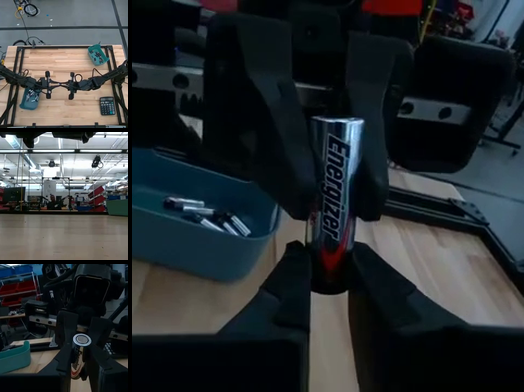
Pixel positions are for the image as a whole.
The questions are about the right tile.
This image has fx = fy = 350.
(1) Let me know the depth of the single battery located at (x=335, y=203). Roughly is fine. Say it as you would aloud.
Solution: Nine centimetres
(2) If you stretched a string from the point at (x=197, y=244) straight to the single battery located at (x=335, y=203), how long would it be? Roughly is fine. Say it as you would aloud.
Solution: Twenty-seven centimetres
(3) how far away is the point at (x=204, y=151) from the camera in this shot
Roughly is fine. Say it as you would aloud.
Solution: Fourteen centimetres
